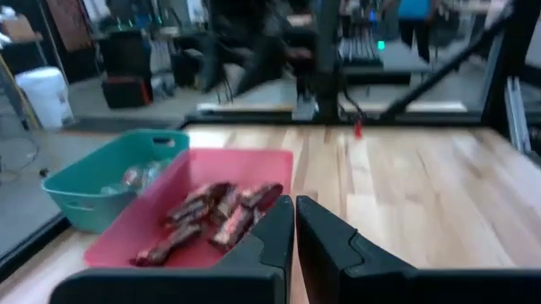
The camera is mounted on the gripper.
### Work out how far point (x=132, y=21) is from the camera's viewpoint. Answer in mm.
About 4695 mm.

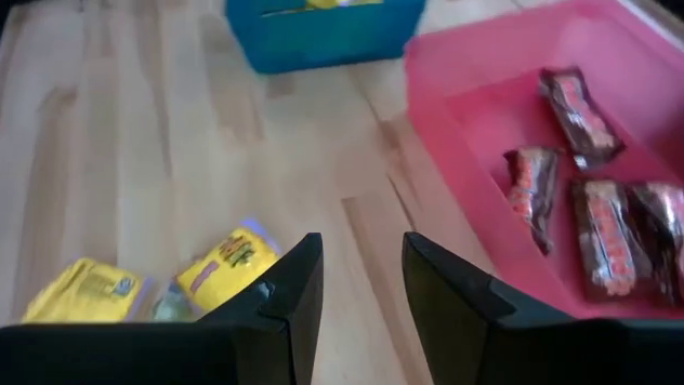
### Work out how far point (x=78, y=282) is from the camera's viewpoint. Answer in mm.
About 242 mm.

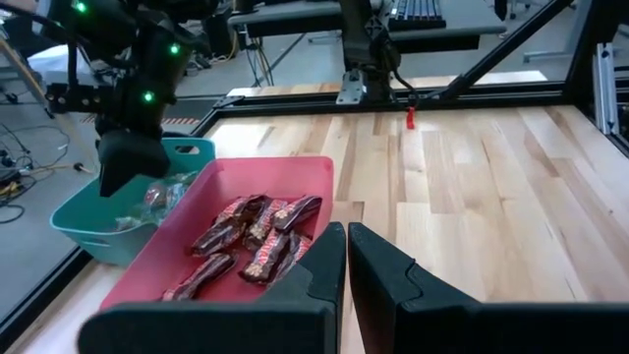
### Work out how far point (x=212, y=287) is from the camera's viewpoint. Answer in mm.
About 364 mm.

